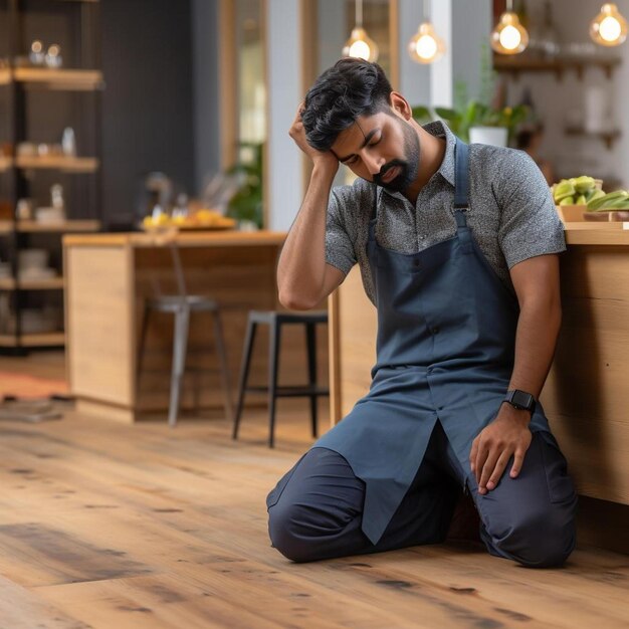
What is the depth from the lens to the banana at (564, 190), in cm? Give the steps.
Edges: (565, 179), (571, 201)
Real size across the view: about 6.1 cm
Apparent size = sqrt((571 - 565)^2 + (201 - 179)^2) = 23 px
Focal length: about 2020 px
Depth = focal length * real size / apparent size = 2020 * 6.1 / 23 = 535.7 cm
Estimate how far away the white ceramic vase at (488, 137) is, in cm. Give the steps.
Edges: (469, 135), (508, 136)
Real size across the view: about 14.1 cm
Apparent size = sqrt((508 - 469)^2 + (136 - 135)^2) = 39 px
Depth = focal length * real size / apparent size = 2020 * 14.1 / 39 = 730.3 cm
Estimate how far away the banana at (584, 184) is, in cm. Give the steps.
Edges: (573, 184), (595, 184)
Real size across the view: about 5.8 cm
Apparent size = 595 - 573 = 22 px
Depth = focal length * real size / apparent size = 2020 * 5.8 / 22 = 532.5 cm
